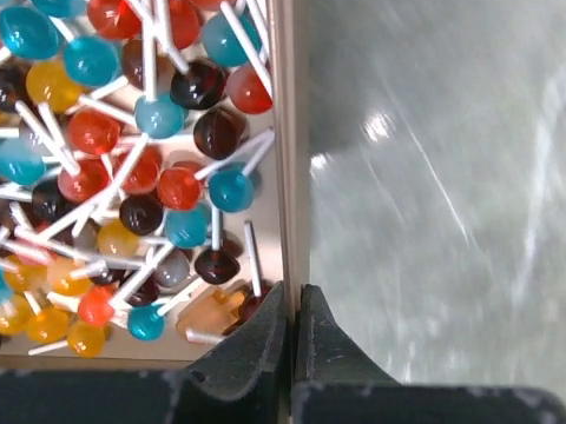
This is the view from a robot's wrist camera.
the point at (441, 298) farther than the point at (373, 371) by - 160 millimeters
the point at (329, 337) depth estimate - 96 millimeters
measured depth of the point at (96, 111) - 191 millimeters
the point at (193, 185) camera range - 197 millimeters
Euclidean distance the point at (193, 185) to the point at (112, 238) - 49 millimeters
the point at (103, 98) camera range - 191 millimeters
